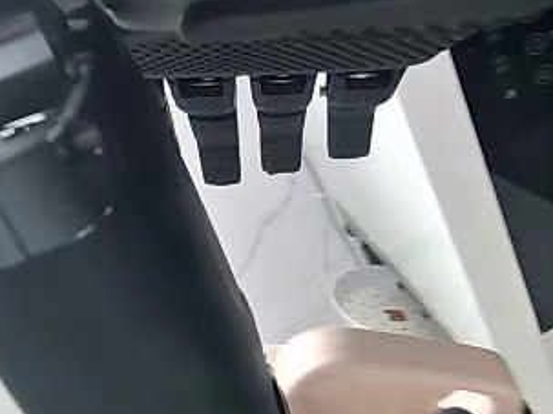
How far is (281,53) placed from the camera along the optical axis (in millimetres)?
81

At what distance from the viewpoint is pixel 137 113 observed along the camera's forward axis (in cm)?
6.0

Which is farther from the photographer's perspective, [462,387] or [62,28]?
[462,387]

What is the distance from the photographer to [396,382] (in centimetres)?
15.5

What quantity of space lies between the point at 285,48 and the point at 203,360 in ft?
0.143

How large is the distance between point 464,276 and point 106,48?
38.7 cm

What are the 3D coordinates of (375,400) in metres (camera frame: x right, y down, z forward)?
(0.027, 0.053, 0.155)

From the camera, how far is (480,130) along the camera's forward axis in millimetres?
407

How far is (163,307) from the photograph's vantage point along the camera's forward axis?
0.065 meters

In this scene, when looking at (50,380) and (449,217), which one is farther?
(449,217)

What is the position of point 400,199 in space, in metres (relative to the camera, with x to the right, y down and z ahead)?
(0.090, -0.005, 0.421)

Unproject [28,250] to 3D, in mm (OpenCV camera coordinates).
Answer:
(-27, 5, 56)

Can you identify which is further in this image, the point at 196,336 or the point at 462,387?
the point at 462,387

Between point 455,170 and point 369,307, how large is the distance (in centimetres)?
37.2

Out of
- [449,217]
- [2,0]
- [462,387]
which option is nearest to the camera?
[2,0]

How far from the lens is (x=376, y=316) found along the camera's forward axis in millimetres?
694

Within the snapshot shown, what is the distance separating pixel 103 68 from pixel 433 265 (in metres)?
0.414

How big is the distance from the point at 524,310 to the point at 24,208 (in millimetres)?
440

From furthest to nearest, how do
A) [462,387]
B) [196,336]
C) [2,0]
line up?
[462,387], [196,336], [2,0]

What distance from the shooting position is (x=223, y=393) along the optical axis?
0.076 m

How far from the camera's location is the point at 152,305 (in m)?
0.064

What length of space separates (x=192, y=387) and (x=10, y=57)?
4.6 cm

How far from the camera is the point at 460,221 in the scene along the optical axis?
0.387 meters
